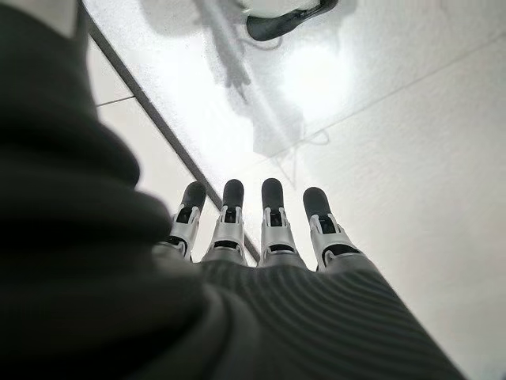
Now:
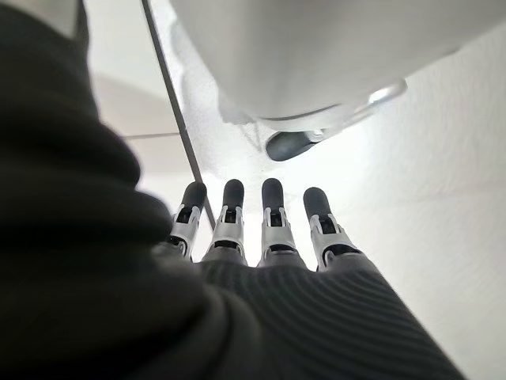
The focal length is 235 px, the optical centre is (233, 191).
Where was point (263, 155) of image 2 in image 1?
[223, 87]
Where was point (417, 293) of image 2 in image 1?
[412, 181]
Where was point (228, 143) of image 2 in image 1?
[184, 86]
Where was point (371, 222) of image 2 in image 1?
[350, 124]
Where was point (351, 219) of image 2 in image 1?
[329, 127]
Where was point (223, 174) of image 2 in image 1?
[190, 120]
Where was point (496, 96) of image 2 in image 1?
out of view
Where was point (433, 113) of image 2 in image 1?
out of view
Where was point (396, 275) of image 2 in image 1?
[387, 169]
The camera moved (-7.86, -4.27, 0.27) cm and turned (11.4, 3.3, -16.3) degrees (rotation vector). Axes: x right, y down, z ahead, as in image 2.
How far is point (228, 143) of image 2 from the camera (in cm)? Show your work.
In image 1: (184, 86)
Lens distortion: small
With the camera's turn undone = (184, 86) rotated by (-11.4, -3.3, 16.3) degrees = (197, 126)
Disparity in x = 197 - 228 = -31 px
Pixels from centre = 197 - 233 = -36 px
Depth = (focal length * move right - pixels from centre * move ahead) / disparity = (235 * (-7.86) - (-36) * 0.27) / (-31) = (-1847.1 - (-9.72)) / (-31) = -1837.38 / (-31) = 59.3 cm
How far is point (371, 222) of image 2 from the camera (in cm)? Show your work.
In image 1: (350, 124)
Lens distortion: small
With the camera's turn undone = (350, 124) rotated by (-11.4, -3.3, 16.3) degrees = (338, 204)
Disparity in x = 338 - 371 = -33 px
Pixels from centre = 338 - 233 = 105 px
Depth = (focal length * move right - pixels from centre * move ahead) / disparity = (235 * (-7.86) - 105 * 0.27) / (-33) = (-1847.1 - 28.35) / (-33) = -1875.45 / (-33) = 56.8 cm
